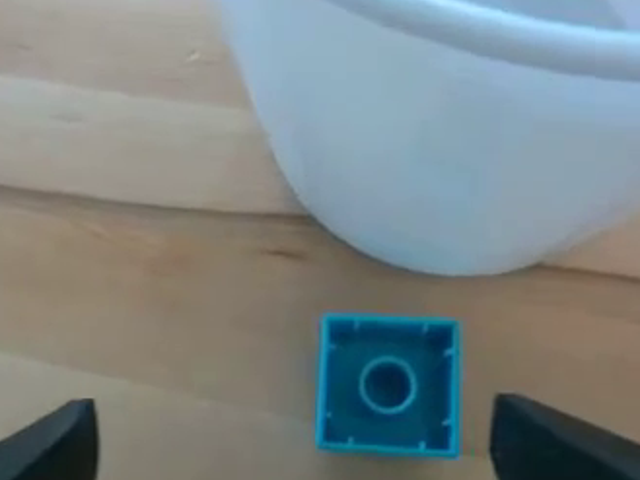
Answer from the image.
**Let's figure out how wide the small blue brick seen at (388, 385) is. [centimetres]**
Something like 3.3 centimetres.

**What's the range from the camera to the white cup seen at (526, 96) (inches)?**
I'd say 2.9 inches.

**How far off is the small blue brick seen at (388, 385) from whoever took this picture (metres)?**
0.150 metres.

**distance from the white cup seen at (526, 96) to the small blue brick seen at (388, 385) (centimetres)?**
8.6 centimetres

